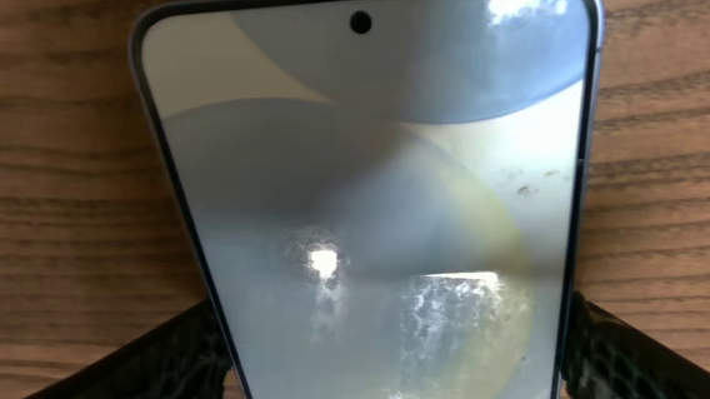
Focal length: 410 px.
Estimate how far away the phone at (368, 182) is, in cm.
7.9
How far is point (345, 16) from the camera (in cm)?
6.6
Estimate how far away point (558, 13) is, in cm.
6.6
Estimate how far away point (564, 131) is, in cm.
7.4
